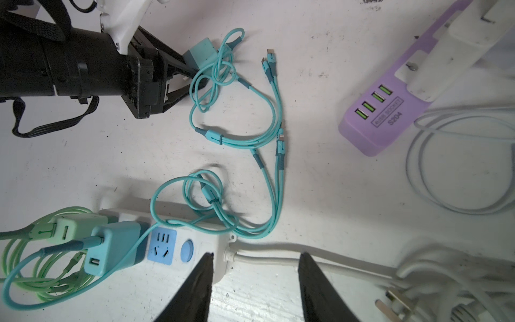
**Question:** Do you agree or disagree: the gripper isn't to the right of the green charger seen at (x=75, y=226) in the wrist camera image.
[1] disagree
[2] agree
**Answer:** [1]

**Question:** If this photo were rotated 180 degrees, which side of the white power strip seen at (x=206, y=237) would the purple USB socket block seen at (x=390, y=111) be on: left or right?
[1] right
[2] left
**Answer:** [2]

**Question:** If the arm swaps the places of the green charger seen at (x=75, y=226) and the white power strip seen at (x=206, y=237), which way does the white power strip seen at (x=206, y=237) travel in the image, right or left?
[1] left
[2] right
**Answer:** [1]

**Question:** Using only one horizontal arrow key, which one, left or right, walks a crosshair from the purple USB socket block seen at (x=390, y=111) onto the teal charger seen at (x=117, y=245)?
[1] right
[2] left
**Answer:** [2]

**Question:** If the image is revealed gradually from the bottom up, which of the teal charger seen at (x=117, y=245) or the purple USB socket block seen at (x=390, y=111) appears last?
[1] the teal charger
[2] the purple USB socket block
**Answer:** [2]

